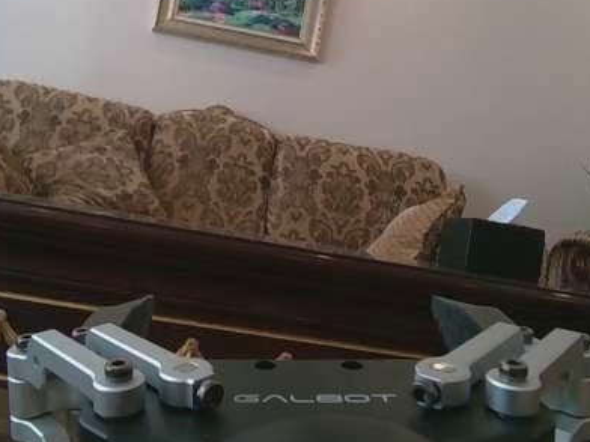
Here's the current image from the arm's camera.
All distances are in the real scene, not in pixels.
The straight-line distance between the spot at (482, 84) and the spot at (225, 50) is 1.30 metres.
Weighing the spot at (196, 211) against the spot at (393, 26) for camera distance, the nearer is the spot at (196, 211).
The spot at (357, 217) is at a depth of 2.51 metres.
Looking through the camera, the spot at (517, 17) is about 3.00 metres away.
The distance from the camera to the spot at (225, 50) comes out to 2.80 metres.
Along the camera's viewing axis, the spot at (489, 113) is 2.98 metres out.
